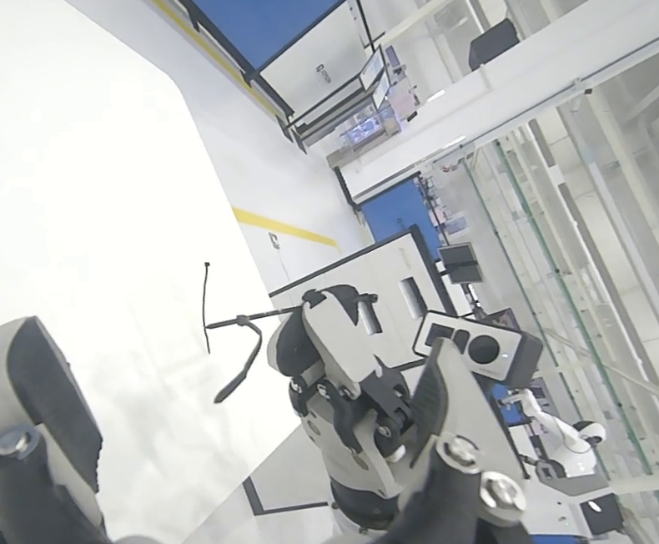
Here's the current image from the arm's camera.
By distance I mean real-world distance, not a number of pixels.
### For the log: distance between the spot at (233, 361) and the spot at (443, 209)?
4.55 meters

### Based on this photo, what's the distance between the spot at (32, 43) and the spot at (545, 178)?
5.03 meters

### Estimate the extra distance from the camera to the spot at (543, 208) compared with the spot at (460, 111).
0.77 meters

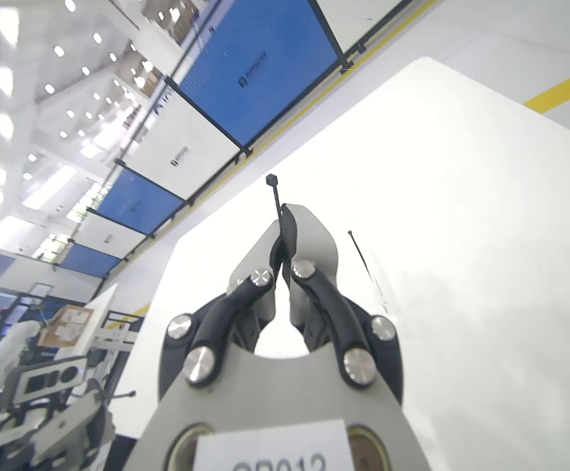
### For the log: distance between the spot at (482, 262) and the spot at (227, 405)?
0.24 meters

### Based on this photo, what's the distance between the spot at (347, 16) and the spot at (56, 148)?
5.94 meters

